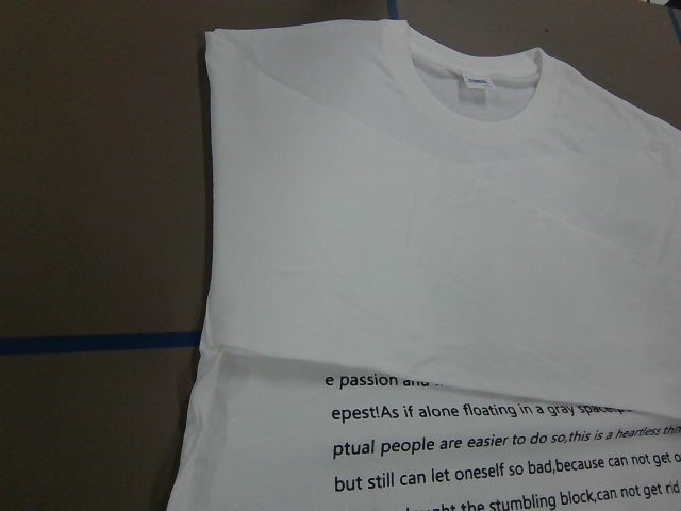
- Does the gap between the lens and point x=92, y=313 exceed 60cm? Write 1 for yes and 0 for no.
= 0
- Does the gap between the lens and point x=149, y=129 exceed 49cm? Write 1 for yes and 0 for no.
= 0
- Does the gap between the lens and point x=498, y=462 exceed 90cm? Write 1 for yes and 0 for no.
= 0
